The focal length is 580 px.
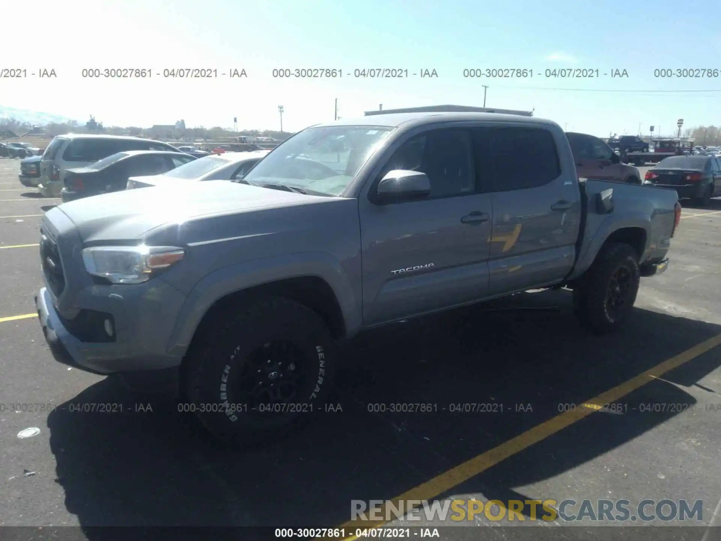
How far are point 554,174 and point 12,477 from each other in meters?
4.50

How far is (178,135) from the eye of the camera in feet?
182

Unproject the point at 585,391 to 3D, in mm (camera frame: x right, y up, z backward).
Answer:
(1742, -936, -4516)

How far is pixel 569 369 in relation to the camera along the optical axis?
4.93m

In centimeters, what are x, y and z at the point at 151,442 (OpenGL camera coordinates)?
(-127, -105, -356)

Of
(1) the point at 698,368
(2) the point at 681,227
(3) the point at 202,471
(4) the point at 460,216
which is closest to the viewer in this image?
(3) the point at 202,471

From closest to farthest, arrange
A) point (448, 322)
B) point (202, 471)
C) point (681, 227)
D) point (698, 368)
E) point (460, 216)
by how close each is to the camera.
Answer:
1. point (202, 471)
2. point (460, 216)
3. point (698, 368)
4. point (448, 322)
5. point (681, 227)

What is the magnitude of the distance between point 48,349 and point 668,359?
5.38 m

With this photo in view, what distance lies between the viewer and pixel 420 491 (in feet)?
10.4

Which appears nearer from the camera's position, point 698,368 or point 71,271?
point 71,271

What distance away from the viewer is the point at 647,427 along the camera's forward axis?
13.1 ft

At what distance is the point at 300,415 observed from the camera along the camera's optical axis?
362 cm

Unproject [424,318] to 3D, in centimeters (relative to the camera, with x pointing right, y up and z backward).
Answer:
(67, -51, -618)

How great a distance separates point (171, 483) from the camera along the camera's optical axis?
315 centimetres

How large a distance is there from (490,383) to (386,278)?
4.54 ft

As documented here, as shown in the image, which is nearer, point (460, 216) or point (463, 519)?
point (463, 519)

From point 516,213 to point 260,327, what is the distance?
92.9 inches

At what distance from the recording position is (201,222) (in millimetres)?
3180

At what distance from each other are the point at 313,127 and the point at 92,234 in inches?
92.3

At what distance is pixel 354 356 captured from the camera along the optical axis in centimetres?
507

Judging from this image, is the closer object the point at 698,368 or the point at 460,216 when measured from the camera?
the point at 460,216

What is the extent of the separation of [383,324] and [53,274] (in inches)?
83.0

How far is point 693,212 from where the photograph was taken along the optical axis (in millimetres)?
16203
